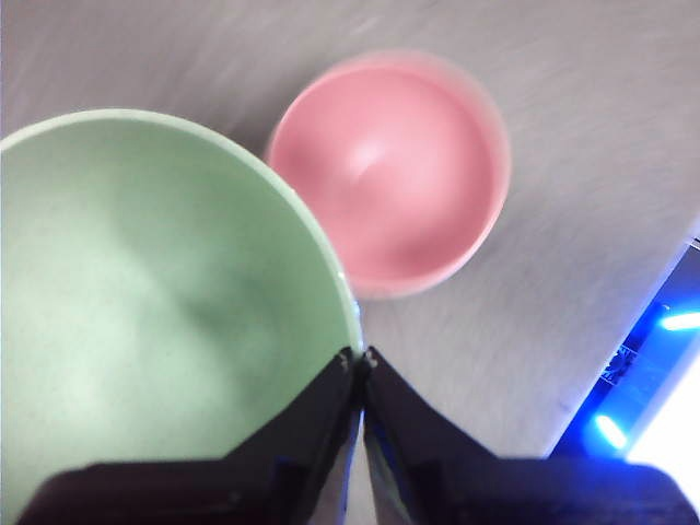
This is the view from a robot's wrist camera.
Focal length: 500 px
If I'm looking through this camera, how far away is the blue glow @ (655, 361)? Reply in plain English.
The camera sees the blue glow @ (655, 361) at a depth of 36.3 centimetres.
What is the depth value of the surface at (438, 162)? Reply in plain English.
The surface at (438, 162) sits 36.9 centimetres from the camera.
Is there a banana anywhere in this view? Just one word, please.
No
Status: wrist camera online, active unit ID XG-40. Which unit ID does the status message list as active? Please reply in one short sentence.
The active unit ID is XG-40.
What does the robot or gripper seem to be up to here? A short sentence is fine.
It seems to be gripping a green bowl by its rim to move it.
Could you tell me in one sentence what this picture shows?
A dark gripper holds the rim of a pale green bowl beside a pink bowl on a grey surface, with bright blue lights off to the right.
